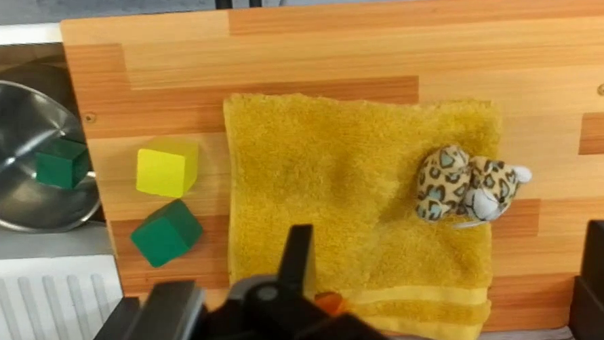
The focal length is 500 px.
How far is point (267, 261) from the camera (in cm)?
35.1
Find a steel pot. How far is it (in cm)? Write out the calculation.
Position in the image: (7, 110)
Edges: (2, 71), (23, 231)
Size in the image = √((23 - 2)² + (231 - 71)²) = 161 px
Physical size ≈ 12.6 cm
Distance from the camera = focal length × physical size / size in the image = 500 × 12.6 / 161 = 39.1 cm
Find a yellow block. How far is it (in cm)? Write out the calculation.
Position in the image: (167, 172)
Edges: (164, 195), (169, 138)
Size in the image = √((169 - 164)² + (195 - 138)²) = 57 px
Physical size ≈ 3.8 cm
Distance from the camera = focal length × physical size / size in the image = 500 × 3.8 / 57 = 33.3 cm
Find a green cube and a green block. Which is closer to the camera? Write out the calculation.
Green cube: pixel (64, 155), depth ≈ 41.0 cm
Green block: pixel (167, 235), depth ≈ 33.3 cm
Compare the depths: 33.3 < 41.0
Answer: green block
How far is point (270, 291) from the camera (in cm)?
11.2
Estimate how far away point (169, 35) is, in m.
0.307
